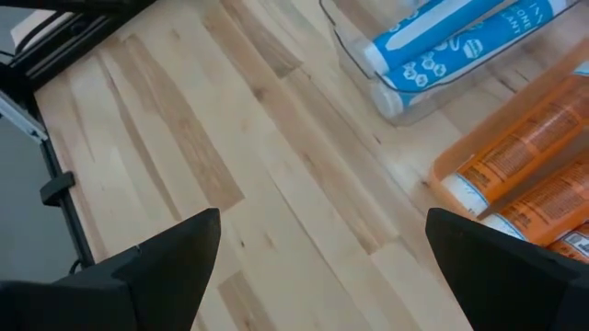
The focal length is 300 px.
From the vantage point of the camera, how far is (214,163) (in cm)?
41.7

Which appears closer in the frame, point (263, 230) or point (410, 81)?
point (410, 81)

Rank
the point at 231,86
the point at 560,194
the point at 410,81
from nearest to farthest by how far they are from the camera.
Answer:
the point at 560,194, the point at 410,81, the point at 231,86

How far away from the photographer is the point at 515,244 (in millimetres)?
75

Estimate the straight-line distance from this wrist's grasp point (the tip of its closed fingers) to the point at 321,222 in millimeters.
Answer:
261

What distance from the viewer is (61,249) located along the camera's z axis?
0.437 metres

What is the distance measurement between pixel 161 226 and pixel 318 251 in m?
0.220

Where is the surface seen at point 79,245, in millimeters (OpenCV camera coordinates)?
(-316, 114, 432)

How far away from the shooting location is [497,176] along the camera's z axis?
0.935 feet

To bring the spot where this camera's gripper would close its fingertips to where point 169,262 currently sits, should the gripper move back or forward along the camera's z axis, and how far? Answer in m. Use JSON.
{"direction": "back", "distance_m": 0.036}

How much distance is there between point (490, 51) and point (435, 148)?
0.120 m

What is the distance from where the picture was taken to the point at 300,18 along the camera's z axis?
0.450 m

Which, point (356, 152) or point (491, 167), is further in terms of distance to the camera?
point (356, 152)

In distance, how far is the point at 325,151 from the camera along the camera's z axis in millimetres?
386

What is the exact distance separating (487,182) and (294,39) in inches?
12.53

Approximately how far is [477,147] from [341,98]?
174mm

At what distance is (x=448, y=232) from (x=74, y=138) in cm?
57.7

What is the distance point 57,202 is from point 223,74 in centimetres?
32.8

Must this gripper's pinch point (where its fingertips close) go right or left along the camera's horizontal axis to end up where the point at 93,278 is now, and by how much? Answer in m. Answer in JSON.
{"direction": "left", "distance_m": 0.051}

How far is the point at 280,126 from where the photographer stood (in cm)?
41.0

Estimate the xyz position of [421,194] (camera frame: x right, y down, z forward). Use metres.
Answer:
(0.147, 0.032, 0.348)

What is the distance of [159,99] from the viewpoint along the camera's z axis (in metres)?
0.469

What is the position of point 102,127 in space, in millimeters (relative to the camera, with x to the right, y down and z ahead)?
(-313, -64, 480)

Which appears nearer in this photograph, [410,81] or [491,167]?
[491,167]

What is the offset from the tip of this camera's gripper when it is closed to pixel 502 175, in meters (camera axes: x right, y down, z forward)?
(0.189, -0.011, 0.175)

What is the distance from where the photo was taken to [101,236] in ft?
1.402

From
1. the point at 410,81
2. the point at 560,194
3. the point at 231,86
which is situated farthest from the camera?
the point at 231,86
